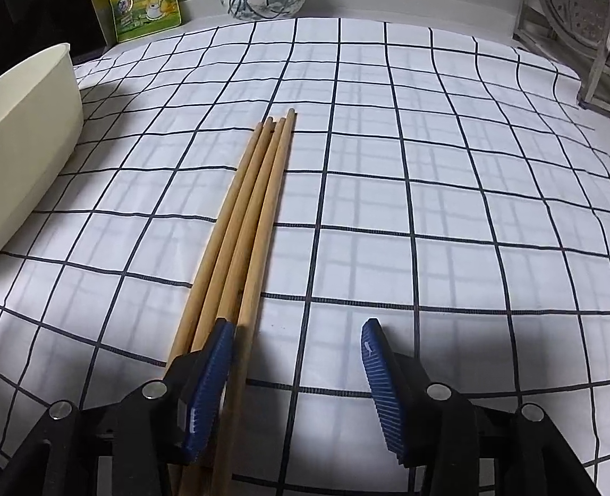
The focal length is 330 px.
the dark blue grid at <454, 209> distance to camera (metres) ... 0.164
the spot at pixel <107, 290> distance to camera (metres) ... 0.144
the spot at pixel <193, 192> distance to camera (metres) ... 0.179
the spot at pixel <431, 284> distance to camera (metres) ... 0.140
